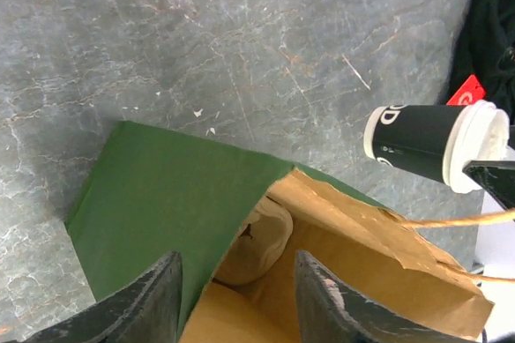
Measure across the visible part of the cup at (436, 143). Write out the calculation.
Physical size ≈ 7.4 cm
Edge pixels: (436, 105), (436, 180)
Size in the image = 180 - 105 = 75 px
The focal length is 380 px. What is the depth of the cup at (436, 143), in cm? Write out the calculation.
Distance from the camera = focal length * physical size / size in the image = 380 * 7.4 / 75 = 37.5 cm
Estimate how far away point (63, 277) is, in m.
0.370
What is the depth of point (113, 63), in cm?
34.5
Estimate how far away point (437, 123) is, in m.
0.364
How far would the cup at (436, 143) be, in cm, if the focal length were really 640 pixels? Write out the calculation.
Distance from the camera = focal length * physical size / size in the image = 640 * 7.4 / 75 = 63.1 cm
